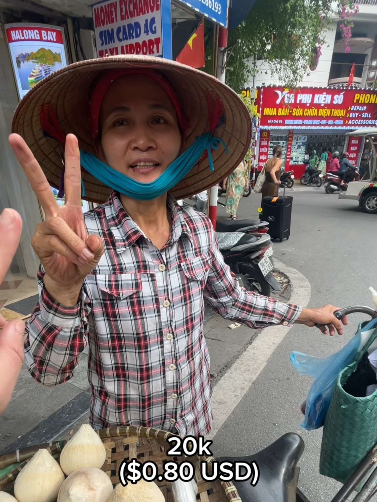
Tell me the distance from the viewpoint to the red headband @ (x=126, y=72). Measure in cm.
83.5

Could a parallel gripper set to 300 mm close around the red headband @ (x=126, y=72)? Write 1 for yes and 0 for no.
1

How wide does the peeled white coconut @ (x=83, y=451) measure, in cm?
9.5

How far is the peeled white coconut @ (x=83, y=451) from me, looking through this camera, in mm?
747

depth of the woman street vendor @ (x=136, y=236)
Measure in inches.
33.2

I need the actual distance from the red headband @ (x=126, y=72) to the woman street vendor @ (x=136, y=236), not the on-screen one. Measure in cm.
35.1

